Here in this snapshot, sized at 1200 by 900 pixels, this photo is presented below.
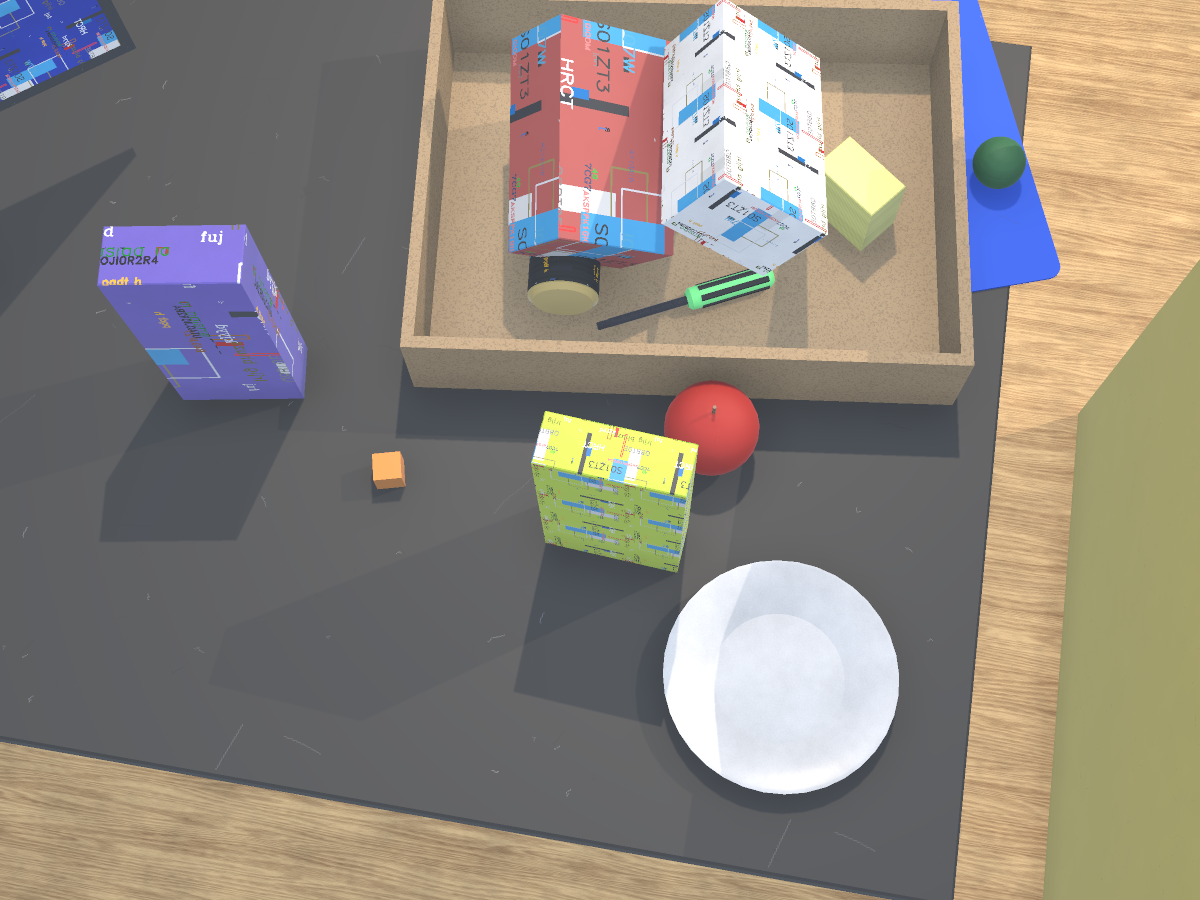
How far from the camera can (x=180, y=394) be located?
3.673 ft

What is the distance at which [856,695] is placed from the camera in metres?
1.04

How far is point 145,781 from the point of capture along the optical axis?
1784 mm

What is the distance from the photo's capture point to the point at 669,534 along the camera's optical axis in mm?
994

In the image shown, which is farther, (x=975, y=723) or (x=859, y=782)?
(x=975, y=723)

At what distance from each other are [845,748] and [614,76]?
0.50m

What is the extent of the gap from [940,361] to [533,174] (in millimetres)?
314

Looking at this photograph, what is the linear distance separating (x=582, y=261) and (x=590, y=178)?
0.07 meters

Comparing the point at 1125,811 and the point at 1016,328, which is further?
the point at 1016,328

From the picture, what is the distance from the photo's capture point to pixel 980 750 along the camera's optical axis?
70.07 inches

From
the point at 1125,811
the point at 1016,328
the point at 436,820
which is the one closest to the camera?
the point at 1125,811

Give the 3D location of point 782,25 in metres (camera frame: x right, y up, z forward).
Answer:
(0.141, 0.329, 1.171)

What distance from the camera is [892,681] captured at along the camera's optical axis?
1034mm

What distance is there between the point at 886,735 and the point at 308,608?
0.41 m

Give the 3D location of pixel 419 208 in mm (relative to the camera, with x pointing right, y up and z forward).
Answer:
(-131, 175, 1095)

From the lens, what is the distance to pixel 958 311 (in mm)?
1064

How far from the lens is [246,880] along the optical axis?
1.74 meters

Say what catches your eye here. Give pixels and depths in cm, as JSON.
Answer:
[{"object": "plate", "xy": [781, 677], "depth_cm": 104.9}, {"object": "cube", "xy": [388, 470], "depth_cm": 108.8}]
